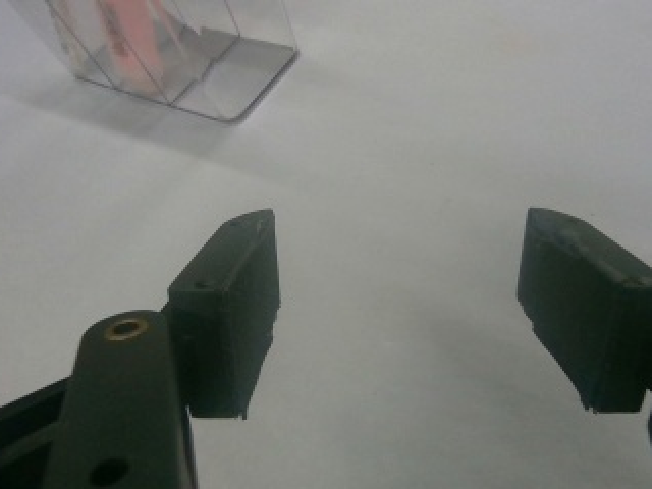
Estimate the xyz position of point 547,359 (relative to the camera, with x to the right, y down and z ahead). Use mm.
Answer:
(65, 34, 124)

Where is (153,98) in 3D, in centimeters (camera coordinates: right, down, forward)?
(-8.6, -7.3, 23.2)

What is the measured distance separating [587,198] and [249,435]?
0.448 ft

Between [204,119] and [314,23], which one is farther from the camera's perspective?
[314,23]

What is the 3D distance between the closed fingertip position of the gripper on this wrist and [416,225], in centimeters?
5.2

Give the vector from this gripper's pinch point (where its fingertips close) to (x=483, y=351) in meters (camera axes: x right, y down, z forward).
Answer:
(0.028, 0.026, 0.018)

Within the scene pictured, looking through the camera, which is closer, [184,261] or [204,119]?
[184,261]

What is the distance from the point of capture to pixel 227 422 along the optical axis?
0.137 meters

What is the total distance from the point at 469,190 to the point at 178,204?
119 millimetres

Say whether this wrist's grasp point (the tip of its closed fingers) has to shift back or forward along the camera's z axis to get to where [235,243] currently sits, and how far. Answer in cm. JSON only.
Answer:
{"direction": "back", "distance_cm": 2.2}

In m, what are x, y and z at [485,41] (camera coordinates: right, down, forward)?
(0.077, -0.097, 0.205)

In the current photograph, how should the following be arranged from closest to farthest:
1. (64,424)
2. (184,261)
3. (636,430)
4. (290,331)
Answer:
(64,424)
(636,430)
(290,331)
(184,261)

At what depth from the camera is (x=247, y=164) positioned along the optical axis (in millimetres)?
196

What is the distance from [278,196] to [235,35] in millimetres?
74

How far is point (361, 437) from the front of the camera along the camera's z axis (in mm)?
125

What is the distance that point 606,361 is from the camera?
0.233ft

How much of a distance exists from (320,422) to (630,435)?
8.4cm

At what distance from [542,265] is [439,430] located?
0.193ft

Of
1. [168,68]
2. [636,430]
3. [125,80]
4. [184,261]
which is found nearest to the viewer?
[636,430]

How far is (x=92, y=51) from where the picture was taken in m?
0.225

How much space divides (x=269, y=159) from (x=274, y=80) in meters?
0.054

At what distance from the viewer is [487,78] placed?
0.192 m

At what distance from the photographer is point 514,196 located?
0.510ft

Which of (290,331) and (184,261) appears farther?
(184,261)

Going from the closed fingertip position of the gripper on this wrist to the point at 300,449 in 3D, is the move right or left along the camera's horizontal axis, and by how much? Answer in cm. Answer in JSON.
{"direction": "left", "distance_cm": 2.7}

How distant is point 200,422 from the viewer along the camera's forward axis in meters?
0.139

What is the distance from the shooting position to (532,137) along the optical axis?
0.551ft
